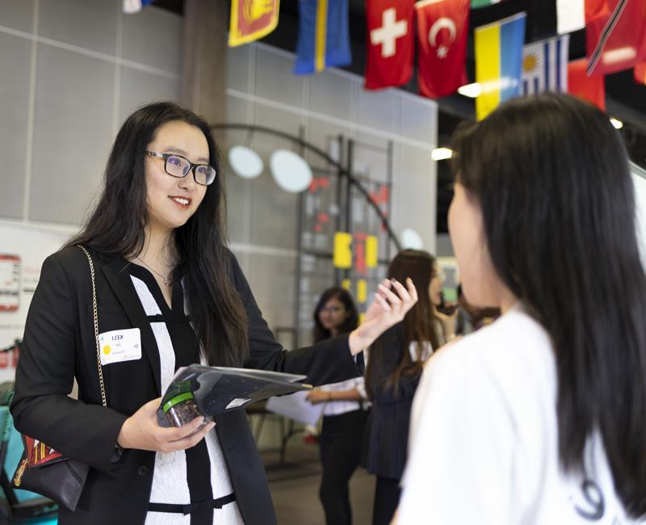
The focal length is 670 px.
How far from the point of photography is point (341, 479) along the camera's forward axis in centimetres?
413

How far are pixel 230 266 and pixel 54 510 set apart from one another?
89.4 inches

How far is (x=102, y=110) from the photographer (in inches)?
239

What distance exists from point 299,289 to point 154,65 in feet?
9.07

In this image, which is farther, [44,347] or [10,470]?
[10,470]

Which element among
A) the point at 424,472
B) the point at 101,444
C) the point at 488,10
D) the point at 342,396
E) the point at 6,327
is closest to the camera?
the point at 424,472

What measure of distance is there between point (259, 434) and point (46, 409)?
19.1 ft

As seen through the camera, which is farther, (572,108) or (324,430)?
(324,430)

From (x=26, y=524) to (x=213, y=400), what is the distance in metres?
2.60

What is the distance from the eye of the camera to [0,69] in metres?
5.42

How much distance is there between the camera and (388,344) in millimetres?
3385

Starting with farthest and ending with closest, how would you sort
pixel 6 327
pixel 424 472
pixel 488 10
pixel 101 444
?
pixel 488 10
pixel 6 327
pixel 101 444
pixel 424 472

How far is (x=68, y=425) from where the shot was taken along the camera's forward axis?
4.52 ft

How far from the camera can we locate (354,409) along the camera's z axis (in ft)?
14.3

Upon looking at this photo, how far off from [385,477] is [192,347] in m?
1.89

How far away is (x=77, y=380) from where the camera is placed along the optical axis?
1528mm

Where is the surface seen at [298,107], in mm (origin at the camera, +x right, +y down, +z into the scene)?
(-282, -1774, 7727)

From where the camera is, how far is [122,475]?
143cm

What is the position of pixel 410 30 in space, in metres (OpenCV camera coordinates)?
(0.67, -1.77, 5.14)

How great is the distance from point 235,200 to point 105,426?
5.81 metres

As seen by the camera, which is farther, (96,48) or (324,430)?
(96,48)

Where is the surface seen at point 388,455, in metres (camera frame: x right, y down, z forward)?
(0.31, 0.91, 3.17)

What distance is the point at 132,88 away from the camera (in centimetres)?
632
